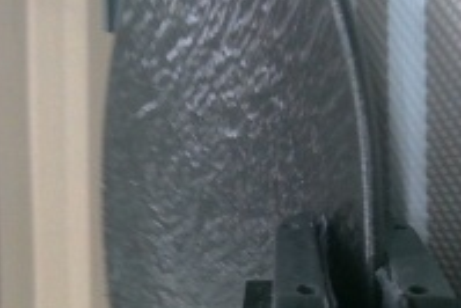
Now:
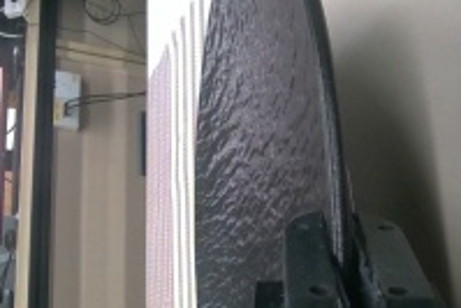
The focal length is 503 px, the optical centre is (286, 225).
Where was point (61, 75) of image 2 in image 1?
out of view
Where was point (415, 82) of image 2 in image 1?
out of view
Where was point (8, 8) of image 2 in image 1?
out of view
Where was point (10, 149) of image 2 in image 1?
out of view
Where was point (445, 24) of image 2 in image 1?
out of view
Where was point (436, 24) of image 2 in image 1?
out of view
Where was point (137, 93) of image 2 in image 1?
out of view
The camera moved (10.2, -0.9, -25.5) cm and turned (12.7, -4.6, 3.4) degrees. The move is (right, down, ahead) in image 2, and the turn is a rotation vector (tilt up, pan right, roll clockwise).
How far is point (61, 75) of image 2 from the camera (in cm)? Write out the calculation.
In image 1: out of view, so can't triangulate
Estimated depth: about 148.1 cm
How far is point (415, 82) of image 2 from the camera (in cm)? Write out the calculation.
In image 1: out of view, so can't triangulate
Estimated depth: about 16.0 cm
